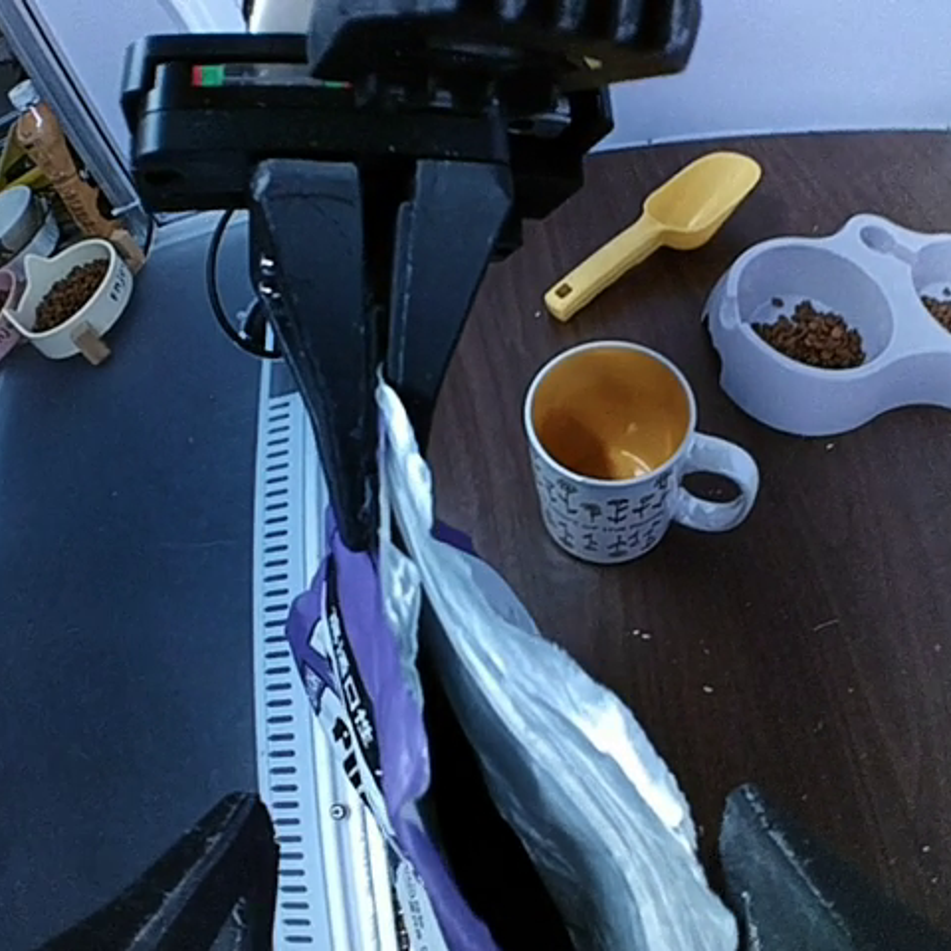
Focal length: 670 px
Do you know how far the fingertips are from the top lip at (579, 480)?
Distance from the claw tips to the top lip at (579, 480) is estimated at 0.240 m.

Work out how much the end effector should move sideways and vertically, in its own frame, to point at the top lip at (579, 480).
The sideways and vertical offset from the gripper's axis to the top lip at (579, 480) is 0.045 m to the right and 0.046 m down.

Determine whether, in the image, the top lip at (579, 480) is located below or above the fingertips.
The top lip at (579, 480) appears above the fingertips in the image.

